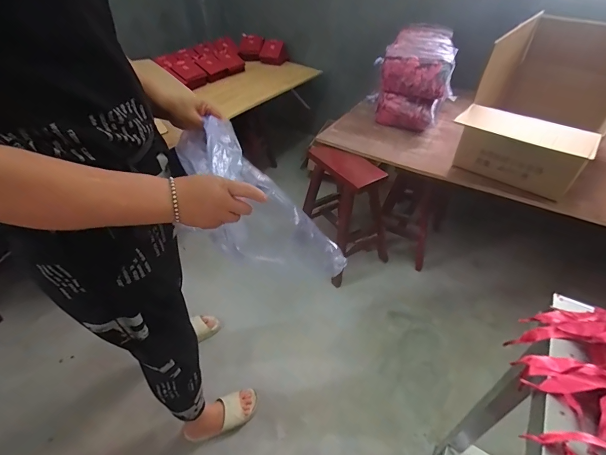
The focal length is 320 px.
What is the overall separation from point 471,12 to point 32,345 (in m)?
2.97

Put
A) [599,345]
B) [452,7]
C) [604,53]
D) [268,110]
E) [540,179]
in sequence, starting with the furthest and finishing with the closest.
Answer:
[452,7], [268,110], [604,53], [540,179], [599,345]

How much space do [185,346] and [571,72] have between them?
1732 mm

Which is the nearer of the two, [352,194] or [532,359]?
[532,359]

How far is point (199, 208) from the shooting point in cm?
44.7

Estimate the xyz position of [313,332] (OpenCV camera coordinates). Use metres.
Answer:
(0.043, 0.441, 1.356)

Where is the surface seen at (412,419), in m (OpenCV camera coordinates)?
(0.373, 0.653, 1.101)

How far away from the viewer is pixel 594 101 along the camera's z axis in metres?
1.29

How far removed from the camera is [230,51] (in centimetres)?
217.2

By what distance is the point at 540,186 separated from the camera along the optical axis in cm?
108.8

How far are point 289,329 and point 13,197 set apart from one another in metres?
1.14

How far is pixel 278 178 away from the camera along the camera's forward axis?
2148mm

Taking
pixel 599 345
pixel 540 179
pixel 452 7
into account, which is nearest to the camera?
pixel 599 345

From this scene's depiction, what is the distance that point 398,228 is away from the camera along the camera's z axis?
4.995ft

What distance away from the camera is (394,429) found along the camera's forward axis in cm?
107.5

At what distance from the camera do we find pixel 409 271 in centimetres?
155.6

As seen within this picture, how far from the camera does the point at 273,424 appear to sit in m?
1.08

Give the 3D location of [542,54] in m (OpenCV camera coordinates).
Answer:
(0.984, -0.707, 1.323)

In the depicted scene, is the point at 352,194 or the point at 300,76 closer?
the point at 352,194

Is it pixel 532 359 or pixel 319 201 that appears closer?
pixel 532 359

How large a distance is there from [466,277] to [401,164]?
626mm

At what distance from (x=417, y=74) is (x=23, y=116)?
4.363 ft

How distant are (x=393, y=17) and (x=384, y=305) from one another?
1.88 m
